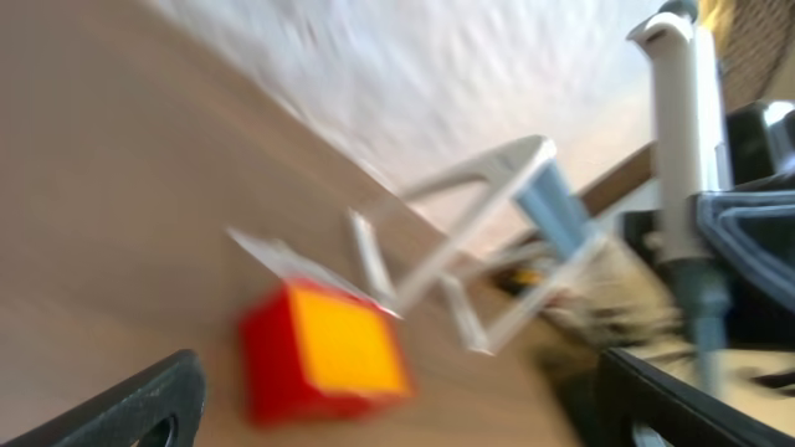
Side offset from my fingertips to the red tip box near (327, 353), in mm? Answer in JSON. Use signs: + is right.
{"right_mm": -52}
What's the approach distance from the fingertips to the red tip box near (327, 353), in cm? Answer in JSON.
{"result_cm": 13.7}
